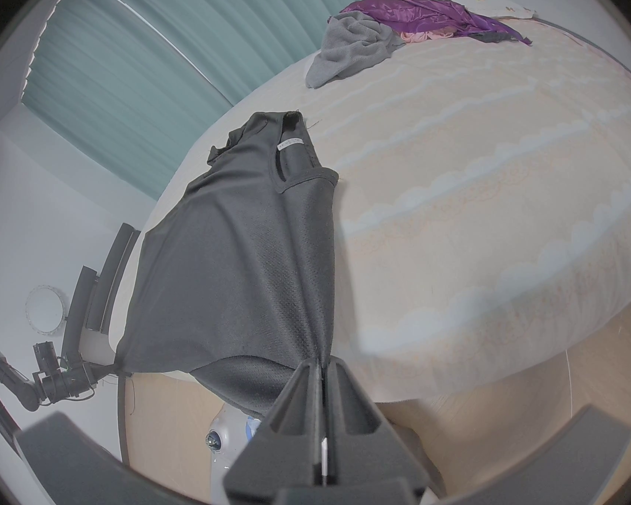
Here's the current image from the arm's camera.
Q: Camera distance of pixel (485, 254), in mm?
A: 81
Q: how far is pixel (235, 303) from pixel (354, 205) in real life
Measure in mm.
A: 127
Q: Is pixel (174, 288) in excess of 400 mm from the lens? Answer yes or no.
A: No
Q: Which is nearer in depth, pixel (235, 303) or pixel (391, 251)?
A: pixel (391, 251)
